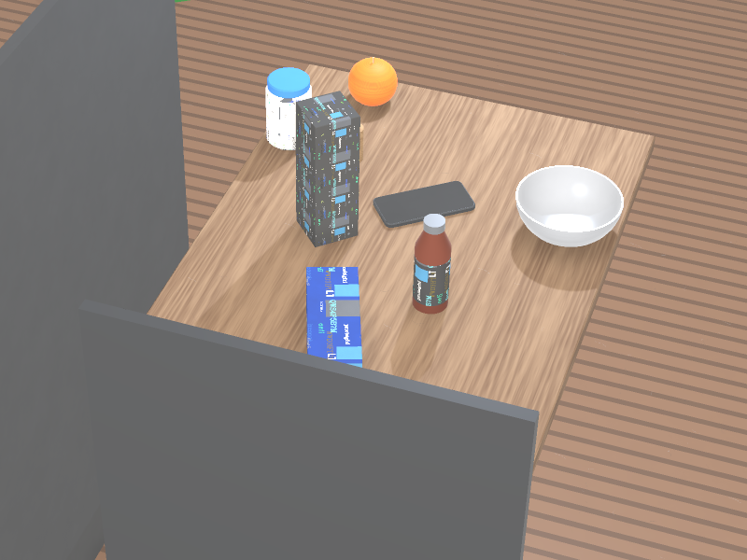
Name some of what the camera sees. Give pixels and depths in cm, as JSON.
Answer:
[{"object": "phone", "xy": [423, 203], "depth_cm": 274.7}, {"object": "bowl", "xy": [569, 204], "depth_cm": 275.0}]

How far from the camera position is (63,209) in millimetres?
2812

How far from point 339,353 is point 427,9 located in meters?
2.46

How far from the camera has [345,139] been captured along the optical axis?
257.4 cm

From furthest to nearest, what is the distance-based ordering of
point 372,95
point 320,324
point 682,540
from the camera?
point 682,540, point 372,95, point 320,324

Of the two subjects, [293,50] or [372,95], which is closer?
[372,95]

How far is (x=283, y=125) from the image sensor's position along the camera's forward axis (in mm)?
2817

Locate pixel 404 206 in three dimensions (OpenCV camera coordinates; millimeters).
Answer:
(47, -109, 2741)

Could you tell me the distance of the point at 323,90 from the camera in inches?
117.37

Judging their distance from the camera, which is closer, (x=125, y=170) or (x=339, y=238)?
(x=339, y=238)

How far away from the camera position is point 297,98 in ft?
9.16

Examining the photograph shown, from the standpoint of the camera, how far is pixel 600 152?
2868 millimetres

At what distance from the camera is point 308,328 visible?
95.78 inches

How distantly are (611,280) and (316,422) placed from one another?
169.7cm

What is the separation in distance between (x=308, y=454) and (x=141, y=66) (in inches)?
34.88

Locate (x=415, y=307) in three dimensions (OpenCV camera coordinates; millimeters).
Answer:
(58, 39, 2580)

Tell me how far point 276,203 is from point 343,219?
0.14 metres

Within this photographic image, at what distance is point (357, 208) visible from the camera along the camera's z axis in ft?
8.74
